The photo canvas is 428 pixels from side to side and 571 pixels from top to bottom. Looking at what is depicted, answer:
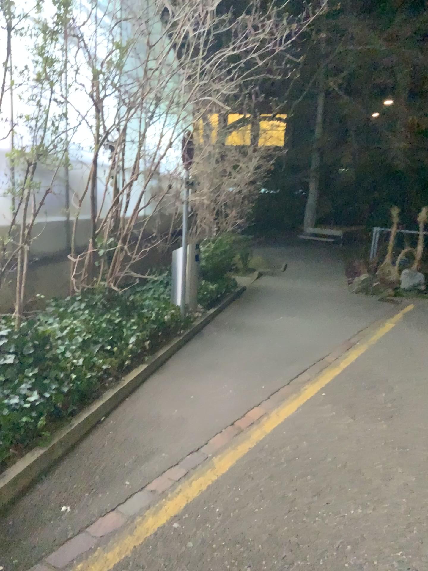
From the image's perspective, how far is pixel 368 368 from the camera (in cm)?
478

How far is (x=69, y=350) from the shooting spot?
363 cm

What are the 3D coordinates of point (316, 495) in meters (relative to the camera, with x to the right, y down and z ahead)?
(0.58, 1.21, 2.66)

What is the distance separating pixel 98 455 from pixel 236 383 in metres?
1.61

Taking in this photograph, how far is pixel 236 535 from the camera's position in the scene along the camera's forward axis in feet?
7.54

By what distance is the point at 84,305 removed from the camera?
4.62 meters

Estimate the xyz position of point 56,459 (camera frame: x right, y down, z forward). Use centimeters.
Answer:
(-94, 107, 283)

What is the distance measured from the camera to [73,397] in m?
3.32

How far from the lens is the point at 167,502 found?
8.30 ft

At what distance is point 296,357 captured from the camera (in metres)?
4.99

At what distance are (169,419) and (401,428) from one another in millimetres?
1725

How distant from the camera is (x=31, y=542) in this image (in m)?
2.19

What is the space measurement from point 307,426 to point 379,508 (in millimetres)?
981

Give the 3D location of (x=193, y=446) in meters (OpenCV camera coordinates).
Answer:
(-0.13, 1.10, 3.13)

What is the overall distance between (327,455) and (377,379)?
163 cm

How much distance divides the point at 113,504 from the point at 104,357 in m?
1.62

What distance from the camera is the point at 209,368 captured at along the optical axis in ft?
15.0

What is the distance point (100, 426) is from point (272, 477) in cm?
124
